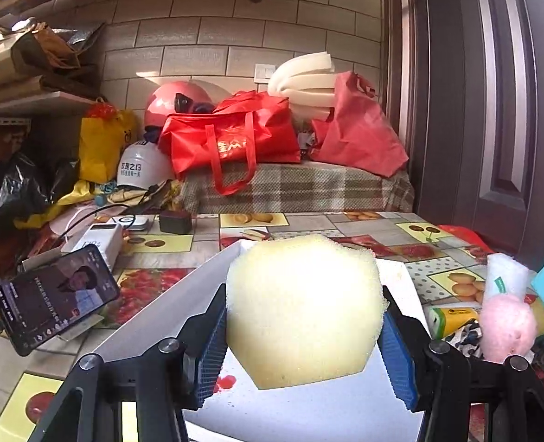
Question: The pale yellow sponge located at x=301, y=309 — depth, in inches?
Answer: around 3.9 in

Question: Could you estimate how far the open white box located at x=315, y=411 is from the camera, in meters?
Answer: around 0.177 m

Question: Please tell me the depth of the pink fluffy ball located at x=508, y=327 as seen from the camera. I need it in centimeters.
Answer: around 14.7 cm

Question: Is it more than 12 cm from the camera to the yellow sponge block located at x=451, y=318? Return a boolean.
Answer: true

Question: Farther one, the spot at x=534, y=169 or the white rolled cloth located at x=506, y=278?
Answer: the spot at x=534, y=169

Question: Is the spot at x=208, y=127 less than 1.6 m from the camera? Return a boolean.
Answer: true

